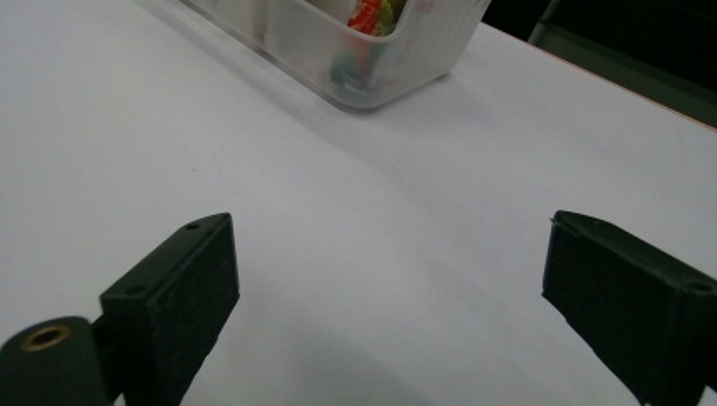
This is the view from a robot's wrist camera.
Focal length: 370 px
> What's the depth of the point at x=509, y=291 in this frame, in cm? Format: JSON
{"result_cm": 16.3}
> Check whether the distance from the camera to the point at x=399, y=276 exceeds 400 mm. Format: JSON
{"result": false}
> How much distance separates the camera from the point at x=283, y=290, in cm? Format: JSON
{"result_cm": 14.1}
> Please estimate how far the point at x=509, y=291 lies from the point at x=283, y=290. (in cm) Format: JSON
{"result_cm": 9.9}
